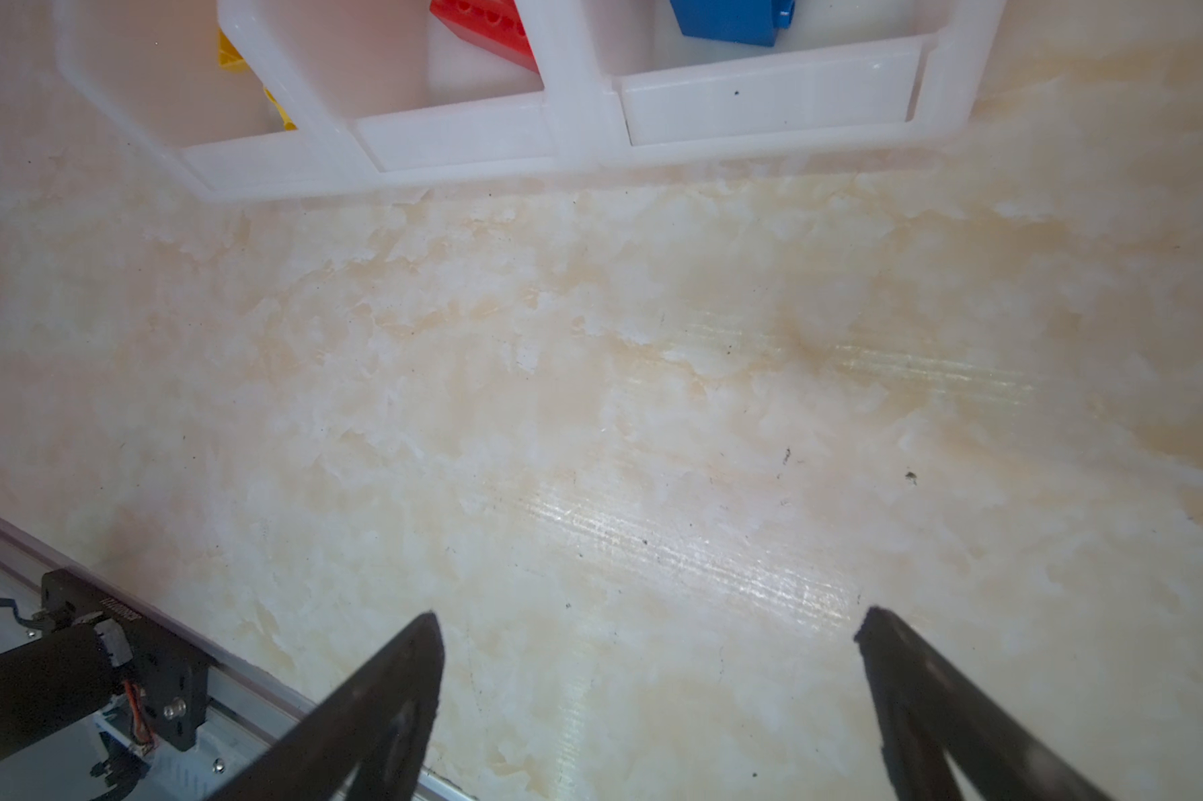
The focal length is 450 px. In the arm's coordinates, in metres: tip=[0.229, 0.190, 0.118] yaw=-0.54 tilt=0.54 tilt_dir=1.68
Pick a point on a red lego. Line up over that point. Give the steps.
Red lego: pixel (481, 23)
Where the gripper would land: (730, 495)
Offset right in the image ≈ -0.108 m
Offset up in the image ≈ 0.195 m
Image right, in the arm's axes = (cos(yaw), sin(yaw)) = (cos(-0.54), sin(-0.54)) = (0.858, -0.514)
Image up, in the arm's axes = (-sin(yaw), cos(yaw)) = (0.514, 0.858)
Move = offset right · image right + offset up · image up = -0.108 · (0.858, -0.514) + 0.195 · (0.514, 0.858) = (0.008, 0.223) m
Goal = tip + move = (0.229, 0.190) + (0.008, 0.223) = (0.237, 0.413) m
Distance to move = √(0.008² + 0.223²) = 0.223 m
Lined up before the move (within 0.02 m)? 0.223 ≥ 0.02, so no
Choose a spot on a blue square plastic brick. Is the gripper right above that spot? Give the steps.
Blue square plastic brick: pixel (733, 21)
Where the gripper would land: (730, 495)
Offset right in the image ≈ 0.003 m
Offset up in the image ≈ 0.173 m
Image right, in the arm's axes = (cos(yaw), sin(yaw)) = (cos(-0.54), sin(-0.54)) = (0.858, -0.514)
Image up, in the arm's axes = (-sin(yaw), cos(yaw)) = (0.514, 0.858)
Move = offset right · image right + offset up · image up = 0.003 · (0.858, -0.514) + 0.173 · (0.514, 0.858) = (0.091, 0.147) m
Goal = tip + move = (0.229, 0.190) + (0.091, 0.147) = (0.320, 0.337) m
Distance to move = √(0.091² + 0.147²) = 0.173 m
Lined up (within 0.02 m)? 0.173 ≥ 0.02, so no
